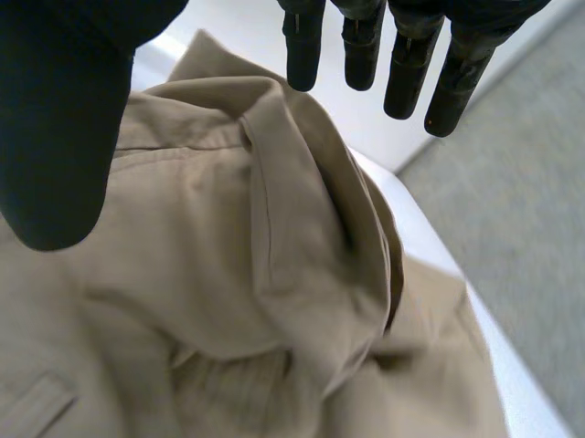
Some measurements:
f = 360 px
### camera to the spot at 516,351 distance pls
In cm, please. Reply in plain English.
It's 62 cm away.

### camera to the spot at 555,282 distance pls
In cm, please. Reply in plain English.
It's 61 cm away.

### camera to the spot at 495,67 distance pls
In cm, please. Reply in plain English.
It's 80 cm away.

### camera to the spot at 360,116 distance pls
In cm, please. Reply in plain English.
It's 82 cm away.

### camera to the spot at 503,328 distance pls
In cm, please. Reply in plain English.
It's 65 cm away.

